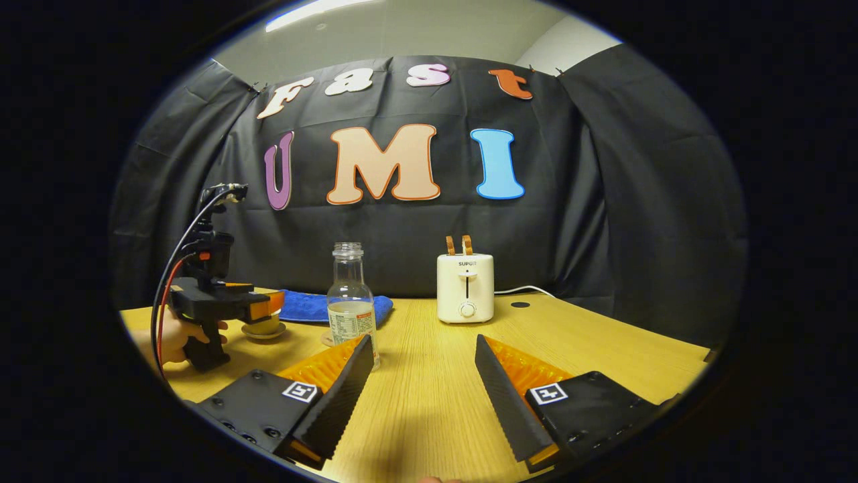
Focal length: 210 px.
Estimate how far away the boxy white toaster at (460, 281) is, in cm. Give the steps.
Physical size ≈ 12.3 cm
Edge pixels: (437, 281), (493, 281)
Size in pixels = 493 - 437 = 56 px
Distance = focal length · physical size / size in pixels = 210 · 12.3 / 56 = 46.1 cm
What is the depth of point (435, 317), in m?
0.512
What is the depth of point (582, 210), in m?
0.601
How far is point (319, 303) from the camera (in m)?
0.482
